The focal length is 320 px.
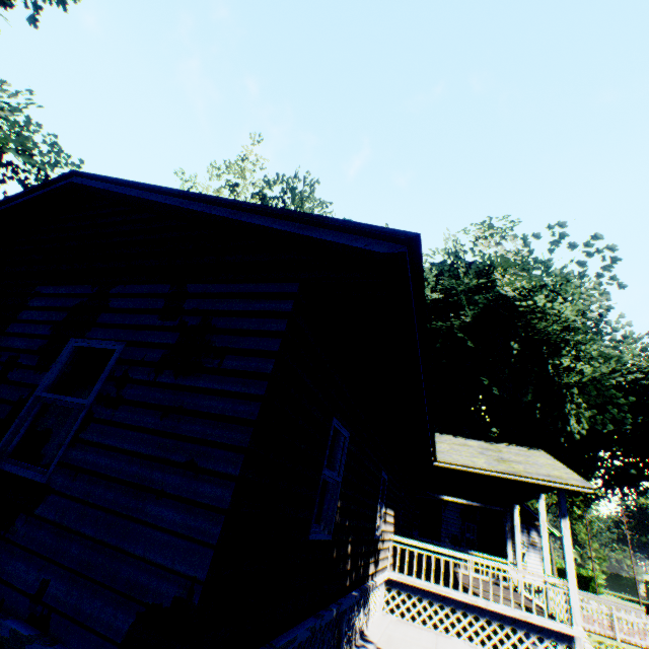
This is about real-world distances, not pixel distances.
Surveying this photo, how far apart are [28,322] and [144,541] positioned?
4.13 m

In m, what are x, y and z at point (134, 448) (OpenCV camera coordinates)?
(-1.84, 1.20, 3.13)

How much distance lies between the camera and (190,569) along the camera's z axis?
2424mm

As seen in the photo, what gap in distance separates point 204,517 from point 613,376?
68.5ft

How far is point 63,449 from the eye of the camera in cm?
337

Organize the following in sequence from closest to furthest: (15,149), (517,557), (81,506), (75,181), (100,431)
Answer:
(81,506) < (100,431) < (75,181) < (517,557) < (15,149)

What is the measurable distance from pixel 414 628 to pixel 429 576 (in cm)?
350

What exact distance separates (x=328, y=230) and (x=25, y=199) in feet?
22.1

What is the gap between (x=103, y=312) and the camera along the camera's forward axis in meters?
4.45

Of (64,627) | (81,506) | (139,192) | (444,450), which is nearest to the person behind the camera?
(64,627)

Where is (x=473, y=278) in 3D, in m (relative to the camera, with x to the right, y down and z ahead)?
(8.56, -2.66, 18.69)

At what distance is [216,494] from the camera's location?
2664 mm

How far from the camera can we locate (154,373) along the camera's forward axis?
357 centimetres

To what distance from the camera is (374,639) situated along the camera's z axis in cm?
752

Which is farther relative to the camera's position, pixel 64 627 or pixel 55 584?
pixel 55 584

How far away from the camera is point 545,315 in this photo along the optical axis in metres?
15.6

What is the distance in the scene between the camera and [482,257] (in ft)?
61.9

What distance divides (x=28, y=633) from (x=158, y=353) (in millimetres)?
2390

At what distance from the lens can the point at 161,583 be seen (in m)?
2.43

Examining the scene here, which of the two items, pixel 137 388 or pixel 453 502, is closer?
pixel 137 388

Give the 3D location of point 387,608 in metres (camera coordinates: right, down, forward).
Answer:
(1.88, 8.45, 9.64)

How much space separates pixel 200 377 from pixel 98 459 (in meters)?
1.22

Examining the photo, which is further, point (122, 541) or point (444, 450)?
point (444, 450)
